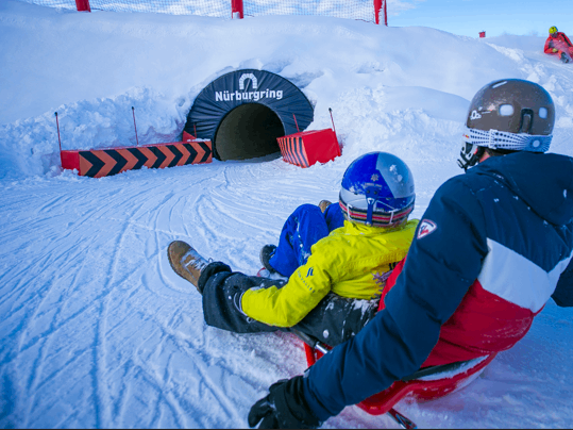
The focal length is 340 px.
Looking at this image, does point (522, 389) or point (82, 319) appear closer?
point (522, 389)

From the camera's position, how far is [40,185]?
598cm

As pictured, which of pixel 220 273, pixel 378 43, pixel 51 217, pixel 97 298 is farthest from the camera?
pixel 378 43

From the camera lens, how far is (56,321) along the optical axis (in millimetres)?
2249

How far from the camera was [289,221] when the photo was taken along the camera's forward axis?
2543mm

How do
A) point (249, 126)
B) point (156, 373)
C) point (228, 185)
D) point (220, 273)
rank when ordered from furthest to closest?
point (249, 126), point (228, 185), point (220, 273), point (156, 373)

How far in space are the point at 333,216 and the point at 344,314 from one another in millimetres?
1142

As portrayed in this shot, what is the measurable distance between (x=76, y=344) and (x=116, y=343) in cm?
24

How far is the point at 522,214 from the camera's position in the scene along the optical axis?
3.24 feet

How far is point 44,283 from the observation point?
9.07 ft

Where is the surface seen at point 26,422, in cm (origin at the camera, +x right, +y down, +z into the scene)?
(-114, 91, 151)

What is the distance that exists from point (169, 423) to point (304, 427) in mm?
643

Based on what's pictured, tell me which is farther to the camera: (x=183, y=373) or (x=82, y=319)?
(x=82, y=319)

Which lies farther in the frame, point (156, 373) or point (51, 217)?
point (51, 217)

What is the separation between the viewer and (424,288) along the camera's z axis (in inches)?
38.2

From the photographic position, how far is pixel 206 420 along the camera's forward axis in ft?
4.80

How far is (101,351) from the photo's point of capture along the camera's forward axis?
1951 millimetres

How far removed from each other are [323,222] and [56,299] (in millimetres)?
2044

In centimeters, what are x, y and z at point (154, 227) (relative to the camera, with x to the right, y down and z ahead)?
(-157, 14, 405)

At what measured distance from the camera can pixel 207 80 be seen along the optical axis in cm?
1009

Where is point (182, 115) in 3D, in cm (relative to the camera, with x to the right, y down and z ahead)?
(-303, -290, 990)

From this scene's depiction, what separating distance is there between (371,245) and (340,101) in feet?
26.8

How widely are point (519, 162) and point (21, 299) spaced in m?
3.17
